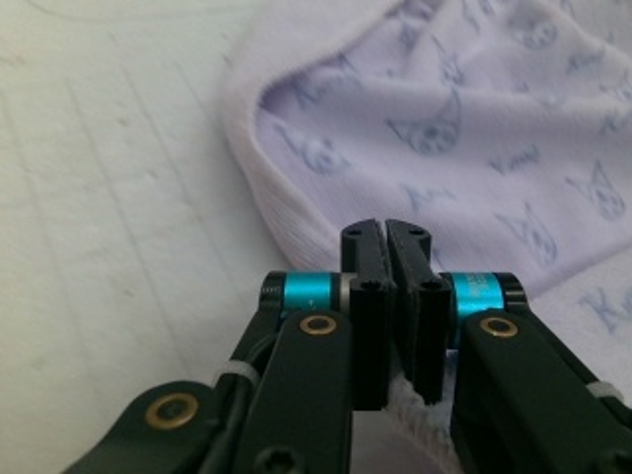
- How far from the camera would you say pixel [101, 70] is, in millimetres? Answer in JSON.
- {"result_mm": 162}
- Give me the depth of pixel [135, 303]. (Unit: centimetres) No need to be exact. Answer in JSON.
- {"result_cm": 12}
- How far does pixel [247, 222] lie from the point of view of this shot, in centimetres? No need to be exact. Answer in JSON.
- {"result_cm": 13}
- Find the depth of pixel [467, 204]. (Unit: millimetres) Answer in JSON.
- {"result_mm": 157}
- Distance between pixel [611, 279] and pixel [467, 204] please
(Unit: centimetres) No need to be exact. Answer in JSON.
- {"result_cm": 6}
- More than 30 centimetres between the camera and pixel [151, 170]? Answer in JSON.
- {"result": false}
